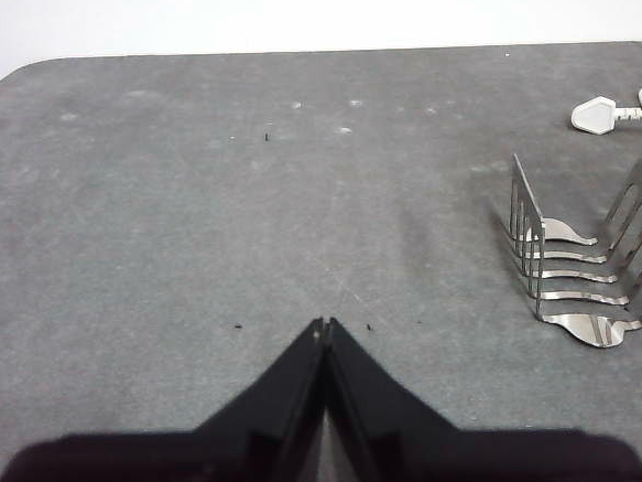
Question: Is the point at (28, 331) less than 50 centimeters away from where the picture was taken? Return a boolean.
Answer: true

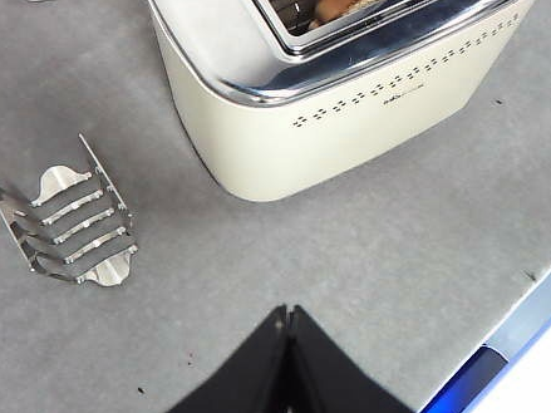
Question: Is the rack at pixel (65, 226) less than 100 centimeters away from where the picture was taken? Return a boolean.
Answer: true

